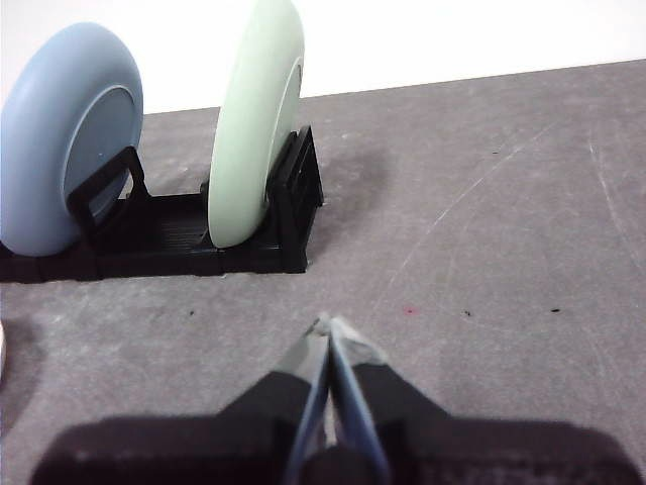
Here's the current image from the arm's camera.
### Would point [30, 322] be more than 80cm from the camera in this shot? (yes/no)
no

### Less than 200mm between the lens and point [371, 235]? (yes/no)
no

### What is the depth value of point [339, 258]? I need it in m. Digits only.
0.369

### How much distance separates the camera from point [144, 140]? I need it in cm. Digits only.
67.9

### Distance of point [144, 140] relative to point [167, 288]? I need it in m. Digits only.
0.391

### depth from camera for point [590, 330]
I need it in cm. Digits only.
27.2

